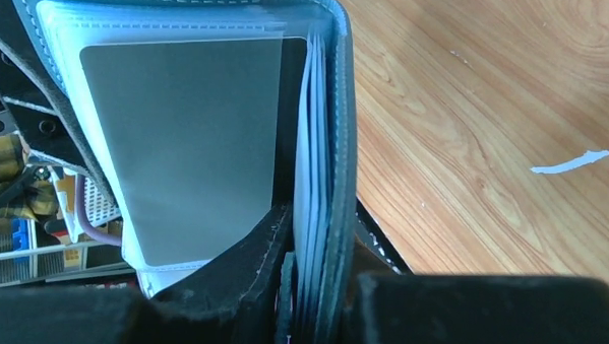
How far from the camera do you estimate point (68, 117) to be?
141 mm

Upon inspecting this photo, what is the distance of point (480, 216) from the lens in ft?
0.719

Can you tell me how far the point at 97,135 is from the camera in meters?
0.126

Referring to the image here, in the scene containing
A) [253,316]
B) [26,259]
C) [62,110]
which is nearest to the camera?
[253,316]

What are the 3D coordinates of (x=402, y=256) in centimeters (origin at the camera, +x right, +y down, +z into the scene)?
(6.1, 5.2, 26.9)

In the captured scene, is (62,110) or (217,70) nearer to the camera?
(217,70)

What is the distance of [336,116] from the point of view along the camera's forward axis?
9.1 cm

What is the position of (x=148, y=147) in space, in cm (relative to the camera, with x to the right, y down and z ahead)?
(-4.5, -0.7, 13.0)

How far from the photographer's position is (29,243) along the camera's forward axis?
12.993 ft

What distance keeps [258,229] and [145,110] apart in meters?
0.046

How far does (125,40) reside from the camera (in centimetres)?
10.7

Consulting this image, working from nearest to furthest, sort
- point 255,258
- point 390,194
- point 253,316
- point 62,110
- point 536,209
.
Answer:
point 253,316, point 255,258, point 62,110, point 536,209, point 390,194

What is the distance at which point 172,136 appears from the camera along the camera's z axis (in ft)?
0.422

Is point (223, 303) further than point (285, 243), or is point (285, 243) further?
point (285, 243)

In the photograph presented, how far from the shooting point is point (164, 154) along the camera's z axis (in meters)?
0.132

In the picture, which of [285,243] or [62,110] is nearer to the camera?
[285,243]

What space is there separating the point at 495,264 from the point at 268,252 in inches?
6.18

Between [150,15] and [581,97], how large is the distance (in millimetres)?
167

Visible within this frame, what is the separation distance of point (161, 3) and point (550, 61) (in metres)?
0.163

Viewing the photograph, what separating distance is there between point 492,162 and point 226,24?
15.6cm

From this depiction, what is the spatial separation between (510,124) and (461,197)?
4.7cm

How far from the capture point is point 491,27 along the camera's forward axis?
8.10 inches

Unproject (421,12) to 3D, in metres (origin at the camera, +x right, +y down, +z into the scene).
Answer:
(0.067, -0.091, 0.242)
